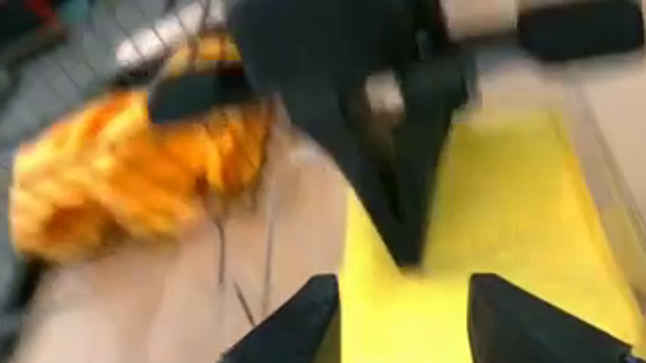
jaw tips to the yellow cloth at [501, 236] forward along the approach axis ... 158 millimeters.
